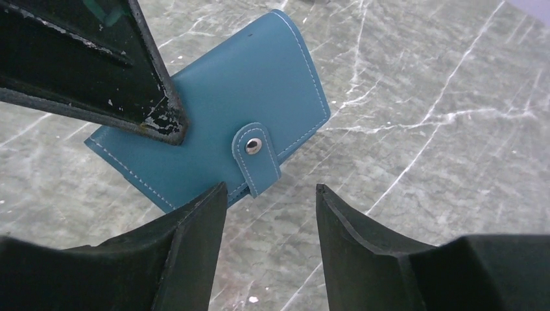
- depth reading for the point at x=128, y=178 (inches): 4.6
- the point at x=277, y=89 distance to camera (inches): 5.5
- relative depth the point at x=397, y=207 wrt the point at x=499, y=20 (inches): -5.3
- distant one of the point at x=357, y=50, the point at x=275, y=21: point at x=357, y=50
